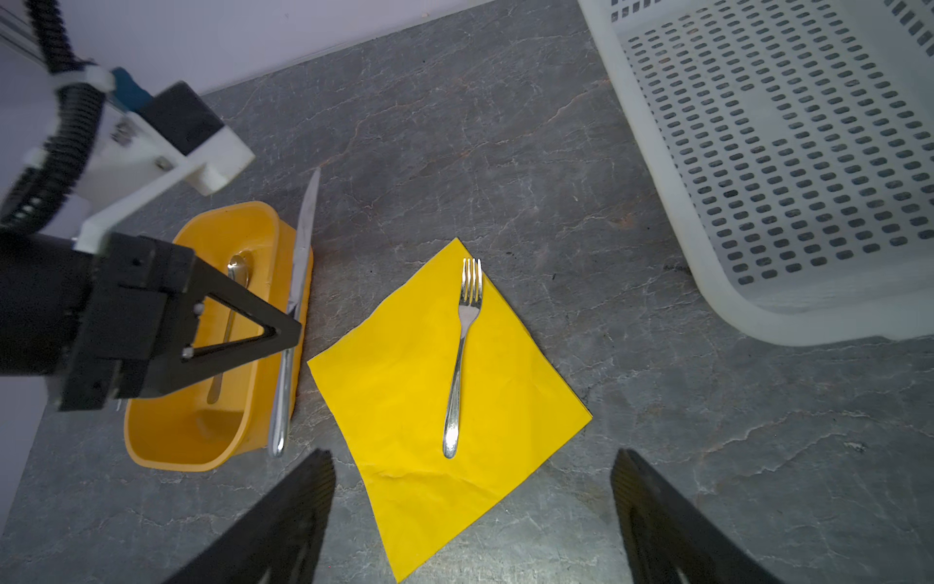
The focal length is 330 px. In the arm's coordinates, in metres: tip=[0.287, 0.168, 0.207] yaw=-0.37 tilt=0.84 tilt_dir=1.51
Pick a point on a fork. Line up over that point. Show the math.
Fork: at (462, 354)
Where the gripper would land: (543, 422)
Error right in the picture: about -0.069 m
Error up in the picture: about 0.054 m
Picture right, in the arm's axes = (cos(yaw), sin(yaw)) = (cos(-0.37), sin(-0.37)) = (0.932, -0.362)
Picture up, in the arm's axes = (-sin(yaw), cos(yaw)) = (0.362, 0.932)
Move = error right * picture right + error up * picture up = -0.069 * (0.932, -0.362) + 0.054 * (0.362, 0.932) = (-0.045, 0.075) m
New position = tip + move = (0.287, 0.168) + (-0.045, 0.075) = (0.242, 0.243) m
Length of the move = sqrt((-0.045)^2 + 0.075^2) = 0.087 m
Already lined up (within 0.02 m)? 0.087 >= 0.02, so no
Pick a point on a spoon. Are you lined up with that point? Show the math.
Spoon: at (237, 266)
Where the gripper would land: (543, 422)
Error right in the picture: about -0.357 m
Error up in the picture: about 0.162 m
Picture right, in the arm's axes = (cos(yaw), sin(yaw)) = (cos(-0.37), sin(-0.37)) = (0.932, -0.362)
Picture up, in the arm's axes = (-sin(yaw), cos(yaw)) = (0.362, 0.932)
Move = error right * picture right + error up * picture up = -0.357 * (0.932, -0.362) + 0.162 * (0.362, 0.932) = (-0.274, 0.280) m
New position = tip + move = (0.287, 0.168) + (-0.274, 0.280) = (0.013, 0.448) m
Length of the move = sqrt((-0.274)^2 + 0.280^2) = 0.392 m
Lined up (within 0.02 m)? 0.392 >= 0.02, so no
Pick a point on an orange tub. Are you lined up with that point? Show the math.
Orange tub: at (177, 450)
Where the gripper would land: (543, 422)
Error right in the picture: about -0.370 m
Error up in the picture: about -0.030 m
Picture right, in the arm's axes = (cos(yaw), sin(yaw)) = (cos(-0.37), sin(-0.37)) = (0.932, -0.362)
Picture up, in the arm's axes = (-sin(yaw), cos(yaw)) = (0.362, 0.932)
Move = error right * picture right + error up * picture up = -0.370 * (0.932, -0.362) + (-0.030) * (0.362, 0.932) = (-0.356, 0.106) m
New position = tip + move = (0.287, 0.168) + (-0.356, 0.106) = (-0.069, 0.274) m
Length of the move = sqrt((-0.356)^2 + 0.106^2) = 0.371 m
Lined up (within 0.02 m)? 0.371 >= 0.02, so no
